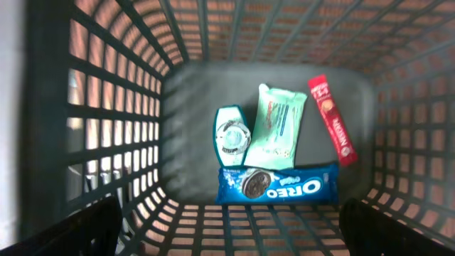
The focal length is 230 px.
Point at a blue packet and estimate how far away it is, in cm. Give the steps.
Pixel: (252, 185)
Opposite edges: (219, 184), (336, 183)
Span in pixels = √((336 - 219)² + (184 - 183)²) = 117 px
Real span ≈ 18.9 cm
Distance from the camera = focal length · real span / span in pixels = 230 · 18.9 / 117 = 37.2 cm
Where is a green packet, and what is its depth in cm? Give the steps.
Pixel: (271, 153)
Opposite edges: (268, 168), (283, 89)
Span in pixels = √((283 - 268)² + (168 - 89)²) = 80 px
Real span ≈ 12.8 cm
Distance from the camera = focal length · real span / span in pixels = 230 · 12.8 / 80 = 36.8 cm
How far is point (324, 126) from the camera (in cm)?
39.1
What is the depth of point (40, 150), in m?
0.143
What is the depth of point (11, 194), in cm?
12.9
